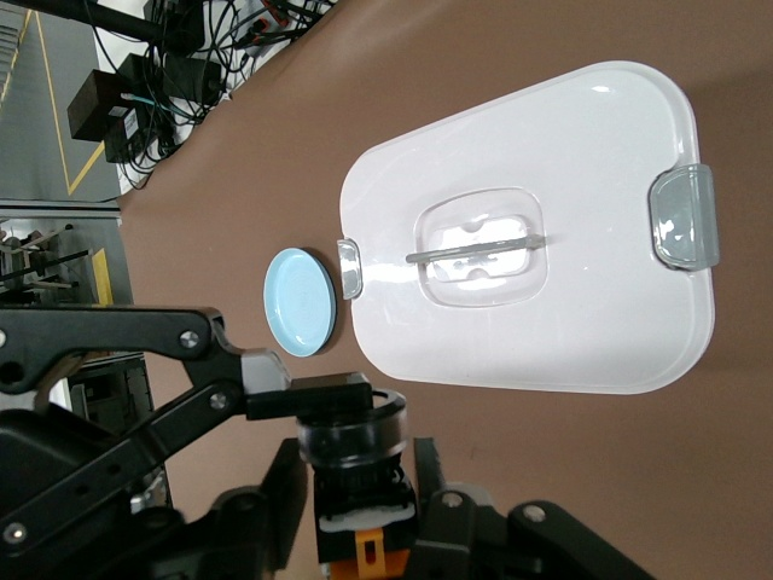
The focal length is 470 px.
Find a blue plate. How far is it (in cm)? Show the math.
Location: (298, 299)
Opposite edges: (299, 250), (299, 355)
Size in the image = 355 − 250 = 105 px
True size ≈ 18.2 cm
Distance from the camera = focal length × true size / size in the image = 470 × 18.2 / 105 = 81.5 cm
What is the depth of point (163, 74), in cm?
102.8
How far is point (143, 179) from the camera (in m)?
1.19
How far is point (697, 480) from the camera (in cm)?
44.1
